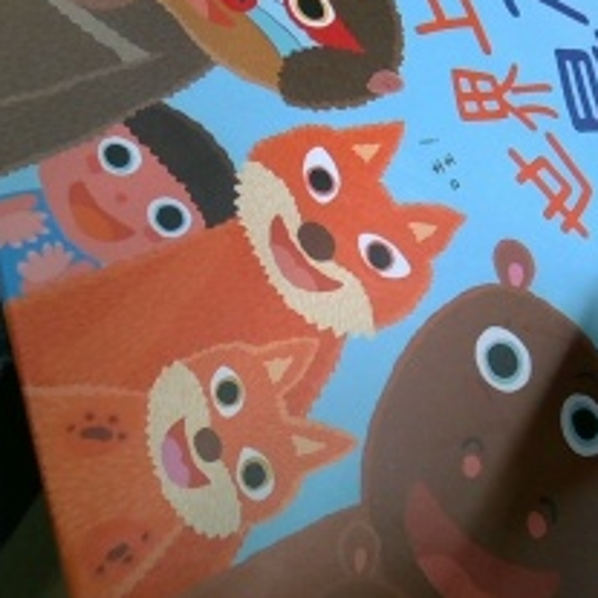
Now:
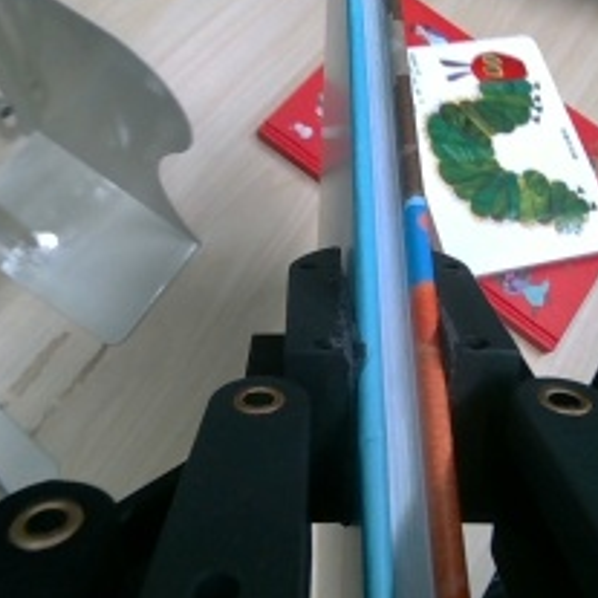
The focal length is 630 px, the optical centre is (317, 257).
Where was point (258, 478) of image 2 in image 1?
on the gripper
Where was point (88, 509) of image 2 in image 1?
on the gripper
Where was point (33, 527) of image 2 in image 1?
on the gripper
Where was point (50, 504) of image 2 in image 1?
on the gripper
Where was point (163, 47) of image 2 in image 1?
out of view
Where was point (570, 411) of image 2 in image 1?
on the gripper
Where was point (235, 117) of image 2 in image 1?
out of view
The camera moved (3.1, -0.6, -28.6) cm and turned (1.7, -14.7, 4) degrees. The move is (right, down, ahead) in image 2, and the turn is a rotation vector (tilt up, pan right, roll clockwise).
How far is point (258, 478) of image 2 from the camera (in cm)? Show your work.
In image 1: it moves with the camera, so can't triangulate
Estimated depth ≈ 6.0 cm
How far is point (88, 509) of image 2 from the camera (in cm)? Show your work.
In image 1: it moves with the camera, so can't triangulate
Estimated depth ≈ 5.9 cm
